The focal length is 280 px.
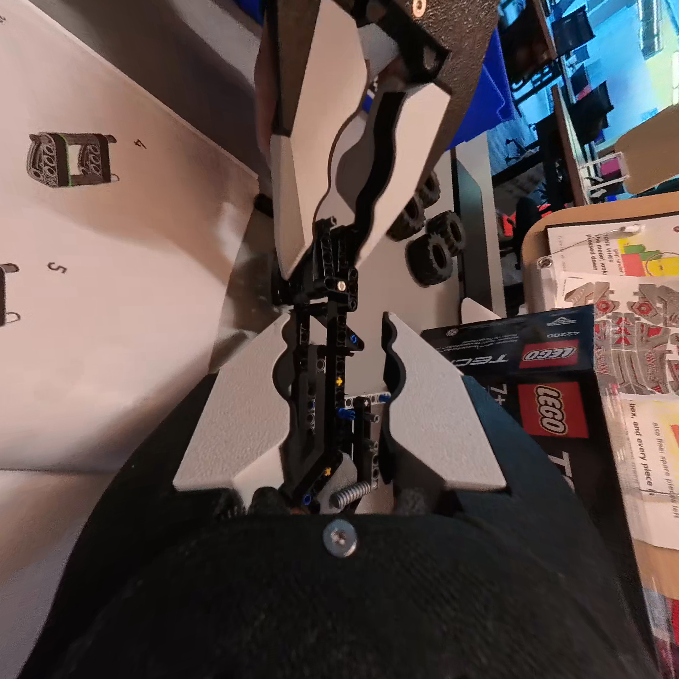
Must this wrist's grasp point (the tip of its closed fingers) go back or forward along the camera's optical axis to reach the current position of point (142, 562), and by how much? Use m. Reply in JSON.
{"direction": "back", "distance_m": 0.103}

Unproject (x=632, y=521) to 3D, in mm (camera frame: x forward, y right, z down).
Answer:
(140, 144, 89)

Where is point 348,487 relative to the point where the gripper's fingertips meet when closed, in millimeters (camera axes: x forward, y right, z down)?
(10, 5, 99)

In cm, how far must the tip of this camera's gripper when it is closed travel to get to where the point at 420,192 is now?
23.6

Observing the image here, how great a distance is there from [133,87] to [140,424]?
0.176 metres

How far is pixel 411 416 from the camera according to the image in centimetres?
7.8

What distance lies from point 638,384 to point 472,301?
200mm

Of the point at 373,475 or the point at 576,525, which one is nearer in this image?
the point at 576,525

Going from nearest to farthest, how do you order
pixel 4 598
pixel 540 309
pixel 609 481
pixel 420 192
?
pixel 4 598, pixel 609 481, pixel 540 309, pixel 420 192

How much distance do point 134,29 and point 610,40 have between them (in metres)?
6.883

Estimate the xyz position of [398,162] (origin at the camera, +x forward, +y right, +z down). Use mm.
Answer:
(135, 28, -84)

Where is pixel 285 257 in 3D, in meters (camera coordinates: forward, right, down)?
(0.143, -0.027, -0.041)

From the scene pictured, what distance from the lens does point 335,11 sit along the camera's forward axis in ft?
0.310

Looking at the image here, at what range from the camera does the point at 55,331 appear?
103mm

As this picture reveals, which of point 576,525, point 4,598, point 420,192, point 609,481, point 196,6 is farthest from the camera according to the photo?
point 420,192

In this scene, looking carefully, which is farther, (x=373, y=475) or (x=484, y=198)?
(x=484, y=198)

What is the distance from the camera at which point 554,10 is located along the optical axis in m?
4.380

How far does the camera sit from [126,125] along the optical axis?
0.483 feet

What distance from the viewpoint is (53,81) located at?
0.130m

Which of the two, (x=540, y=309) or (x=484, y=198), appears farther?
(x=484, y=198)

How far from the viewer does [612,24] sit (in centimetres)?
402.3

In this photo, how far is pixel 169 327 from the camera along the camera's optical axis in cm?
13.4

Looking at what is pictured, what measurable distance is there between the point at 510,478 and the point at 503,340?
0.604 ft

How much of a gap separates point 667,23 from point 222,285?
23.060ft

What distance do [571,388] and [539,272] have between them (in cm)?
16.5

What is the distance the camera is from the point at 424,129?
132 mm

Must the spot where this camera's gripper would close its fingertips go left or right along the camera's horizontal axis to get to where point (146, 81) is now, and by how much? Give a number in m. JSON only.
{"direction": "left", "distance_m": 0.107}
